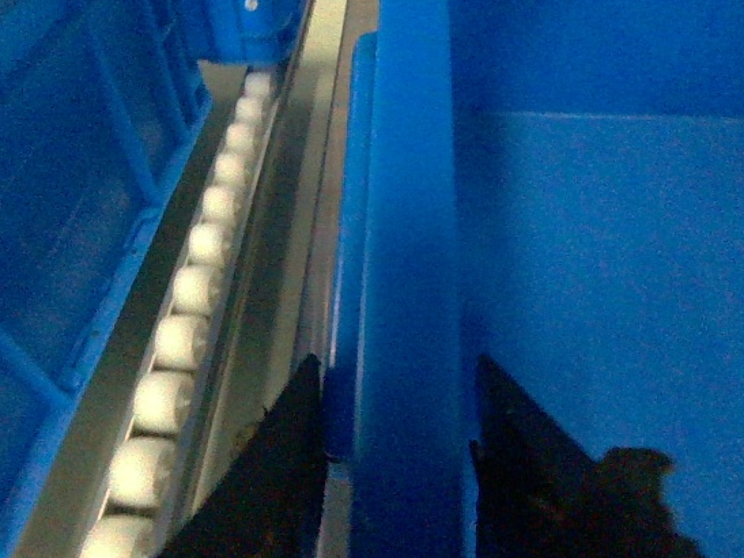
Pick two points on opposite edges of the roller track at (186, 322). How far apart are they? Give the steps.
Real size ≈ 3.4 cm
Edge pixels: (159, 314), (217, 333)
Size in the image = sqrt((217 - 159)^2 + (333 - 314)^2) = 61 px
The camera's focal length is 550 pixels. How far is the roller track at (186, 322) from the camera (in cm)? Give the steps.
Depth = focal length * real size / size in the image = 550 * 3.4 / 61 = 30.7 cm
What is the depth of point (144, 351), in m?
0.301
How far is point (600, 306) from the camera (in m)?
0.240
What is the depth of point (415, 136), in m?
0.095
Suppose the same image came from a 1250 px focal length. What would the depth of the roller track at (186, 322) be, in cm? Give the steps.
Depth = focal length * real size / size in the image = 1250 * 3.4 / 61 = 69.7 cm
